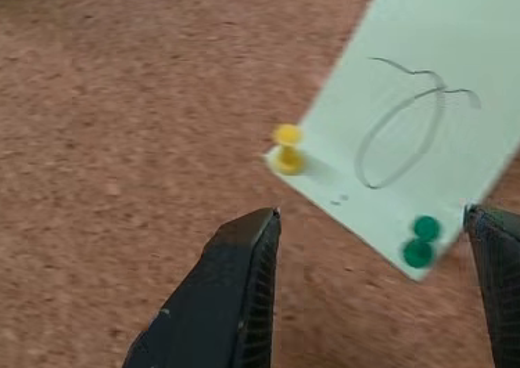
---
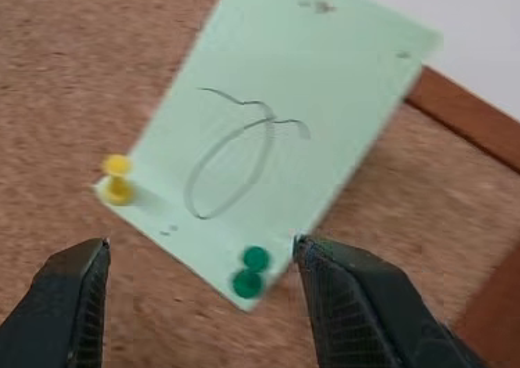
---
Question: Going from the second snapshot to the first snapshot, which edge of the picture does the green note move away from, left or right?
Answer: left

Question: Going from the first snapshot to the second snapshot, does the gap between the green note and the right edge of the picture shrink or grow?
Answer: grow

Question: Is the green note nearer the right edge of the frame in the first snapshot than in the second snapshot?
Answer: yes

